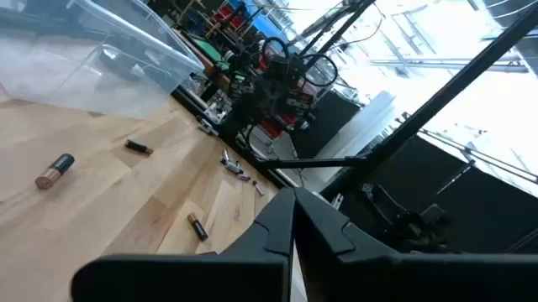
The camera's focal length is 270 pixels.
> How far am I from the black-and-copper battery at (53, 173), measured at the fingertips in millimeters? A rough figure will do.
277 millimeters
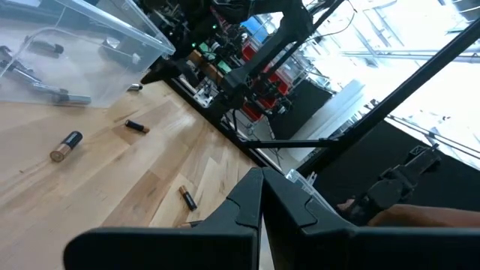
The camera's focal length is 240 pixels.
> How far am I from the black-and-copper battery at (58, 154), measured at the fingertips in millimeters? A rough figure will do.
264 millimeters
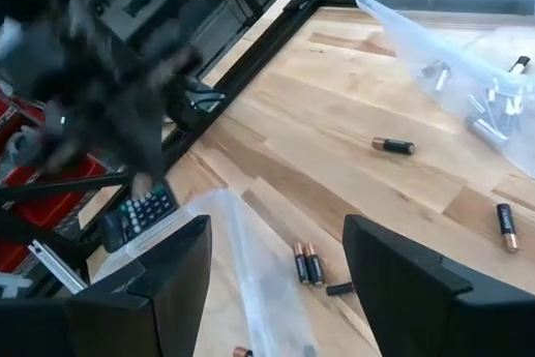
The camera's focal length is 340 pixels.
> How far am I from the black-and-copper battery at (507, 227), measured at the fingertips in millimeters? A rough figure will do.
278 millimeters
